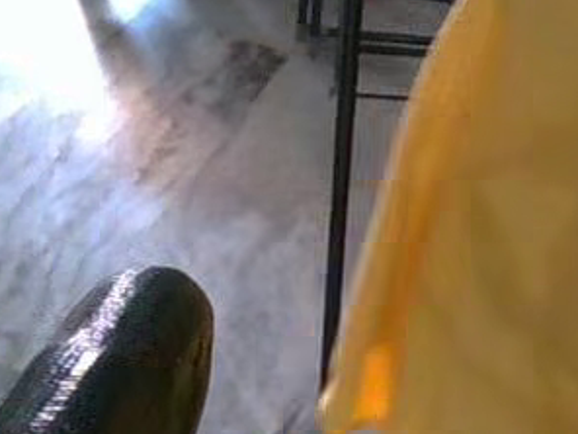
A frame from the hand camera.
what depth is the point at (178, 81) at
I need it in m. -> 1.31 m
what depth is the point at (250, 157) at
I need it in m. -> 1.19 m
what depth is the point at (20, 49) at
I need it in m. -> 1.34 m
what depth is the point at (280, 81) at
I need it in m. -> 1.32 m
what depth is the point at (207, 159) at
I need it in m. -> 1.18 m
